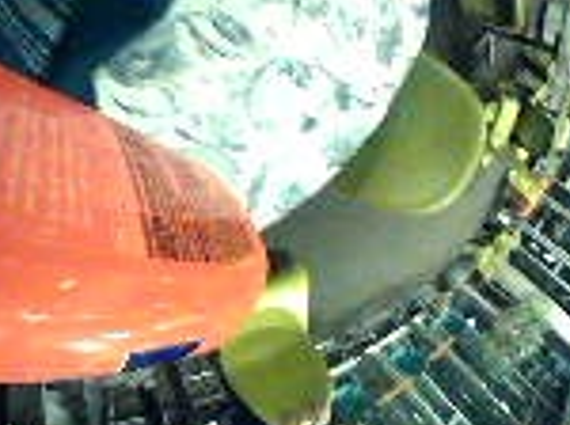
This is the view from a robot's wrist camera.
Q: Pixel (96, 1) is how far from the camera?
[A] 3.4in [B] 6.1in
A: B
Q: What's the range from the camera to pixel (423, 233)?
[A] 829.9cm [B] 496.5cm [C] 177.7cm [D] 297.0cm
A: D
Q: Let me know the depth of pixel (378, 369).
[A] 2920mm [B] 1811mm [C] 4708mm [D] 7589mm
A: A
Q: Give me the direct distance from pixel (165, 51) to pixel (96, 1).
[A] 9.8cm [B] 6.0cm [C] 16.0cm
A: A
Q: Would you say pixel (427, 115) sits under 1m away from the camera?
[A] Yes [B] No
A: A
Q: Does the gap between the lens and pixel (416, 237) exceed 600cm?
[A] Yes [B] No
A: B
